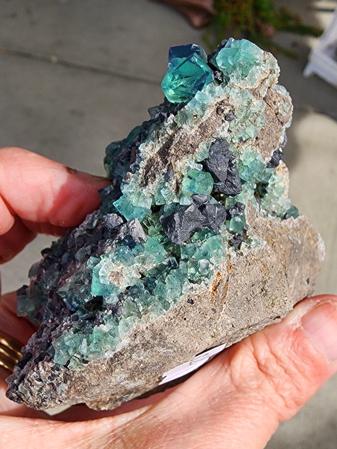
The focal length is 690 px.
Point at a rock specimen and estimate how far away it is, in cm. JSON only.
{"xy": [174, 241], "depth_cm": 17.9}
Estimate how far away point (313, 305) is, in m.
0.22
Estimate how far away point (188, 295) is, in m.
0.18
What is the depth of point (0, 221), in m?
0.25
